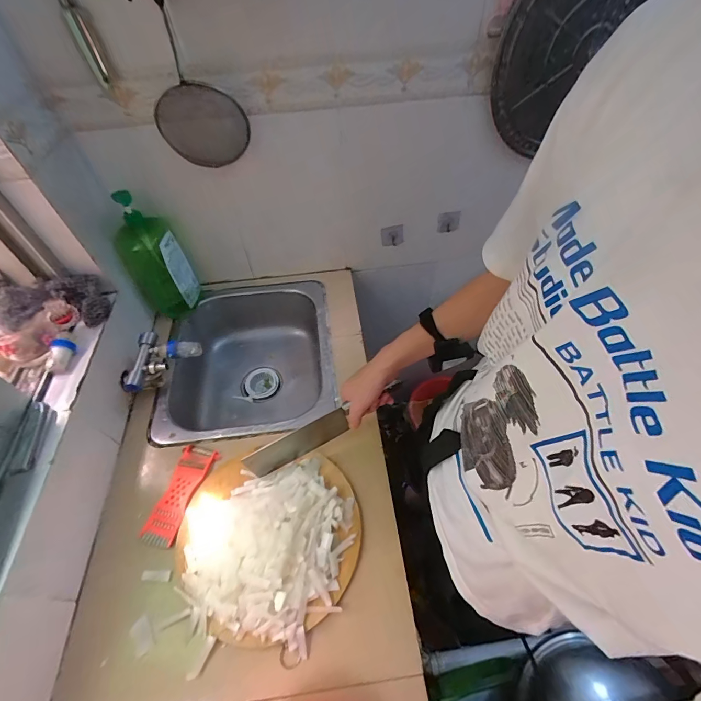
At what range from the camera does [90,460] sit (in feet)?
2.434

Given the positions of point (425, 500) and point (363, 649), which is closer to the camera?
point (363, 649)

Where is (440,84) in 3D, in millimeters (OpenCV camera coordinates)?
(162, -478, 657)

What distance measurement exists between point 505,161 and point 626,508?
2.602 ft

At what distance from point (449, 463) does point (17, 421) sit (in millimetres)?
634

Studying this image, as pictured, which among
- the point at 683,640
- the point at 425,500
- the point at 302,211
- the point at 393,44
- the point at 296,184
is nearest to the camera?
the point at 683,640

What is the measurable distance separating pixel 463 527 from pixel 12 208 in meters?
0.824

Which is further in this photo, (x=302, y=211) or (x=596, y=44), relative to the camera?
(x=302, y=211)

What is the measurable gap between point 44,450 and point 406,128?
2.746 ft

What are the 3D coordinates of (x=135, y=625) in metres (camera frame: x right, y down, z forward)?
(-0.309, 0.396, 0.525)

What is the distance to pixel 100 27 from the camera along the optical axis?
0.506 metres

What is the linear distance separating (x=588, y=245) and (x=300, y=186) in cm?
82.0

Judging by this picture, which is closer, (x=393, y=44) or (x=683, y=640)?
(x=683, y=640)

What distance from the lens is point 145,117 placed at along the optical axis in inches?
26.37

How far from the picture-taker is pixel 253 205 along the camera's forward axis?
910 mm

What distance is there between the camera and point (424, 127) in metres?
0.723

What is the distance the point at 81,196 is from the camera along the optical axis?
0.650 metres

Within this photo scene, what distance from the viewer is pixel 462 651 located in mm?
1017

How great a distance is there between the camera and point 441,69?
2.085 ft

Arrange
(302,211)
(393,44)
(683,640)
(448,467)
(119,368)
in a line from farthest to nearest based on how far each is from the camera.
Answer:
(302,211) → (119,368) → (393,44) → (448,467) → (683,640)

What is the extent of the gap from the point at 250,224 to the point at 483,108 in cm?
59.4

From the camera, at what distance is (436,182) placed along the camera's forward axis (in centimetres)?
82.5

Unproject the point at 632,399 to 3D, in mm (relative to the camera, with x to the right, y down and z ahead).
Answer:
(156, 27, 203)
